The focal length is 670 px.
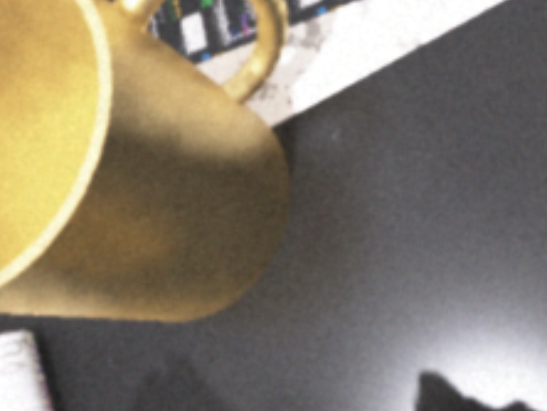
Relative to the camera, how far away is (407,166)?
0.755ft

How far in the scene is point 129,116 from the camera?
0.516 ft

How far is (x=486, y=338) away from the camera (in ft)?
0.685

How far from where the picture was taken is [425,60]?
0.235 meters

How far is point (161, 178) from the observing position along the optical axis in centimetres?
17.1

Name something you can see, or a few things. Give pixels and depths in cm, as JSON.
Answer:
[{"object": "mug", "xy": [8, 131], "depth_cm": 23.8}]
